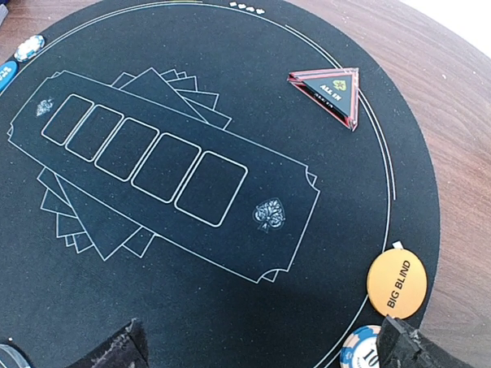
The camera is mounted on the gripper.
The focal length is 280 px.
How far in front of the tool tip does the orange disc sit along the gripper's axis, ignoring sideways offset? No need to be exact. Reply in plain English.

65 mm ahead.

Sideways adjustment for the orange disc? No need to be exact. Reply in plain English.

My estimate is 89 mm to the right.

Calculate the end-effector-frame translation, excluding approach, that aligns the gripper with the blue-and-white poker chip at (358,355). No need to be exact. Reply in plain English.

Approximately 58 mm to the right and 60 mm down.

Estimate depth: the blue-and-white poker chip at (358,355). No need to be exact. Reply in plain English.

Its depth is about 141 mm.

